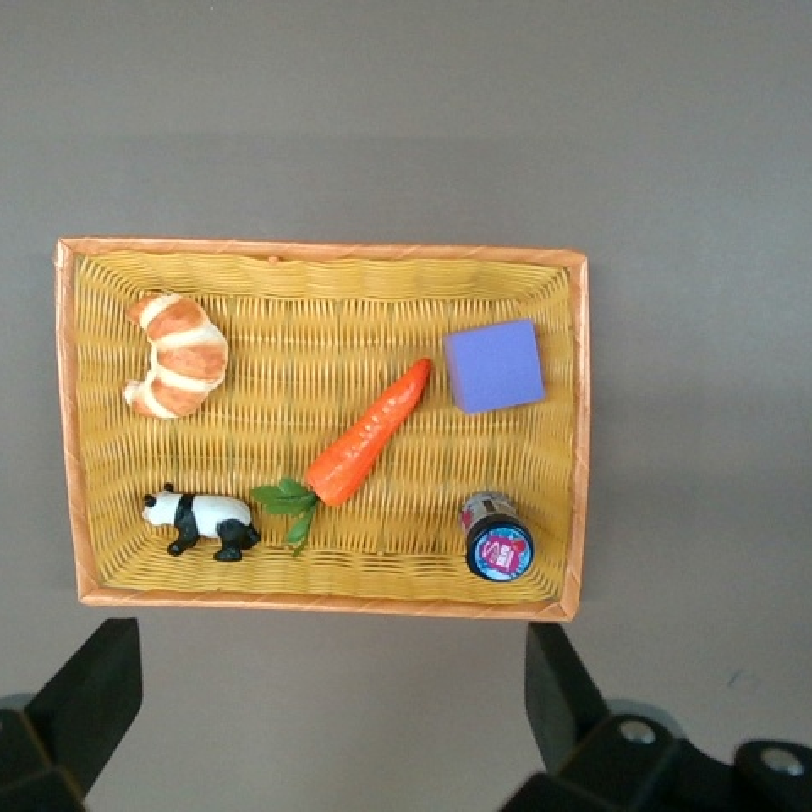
the croissant left/right of gripper - Left
the tray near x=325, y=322 left/right of gripper - Left
gripper-frame up/down to the croissant - 8 centimeters up
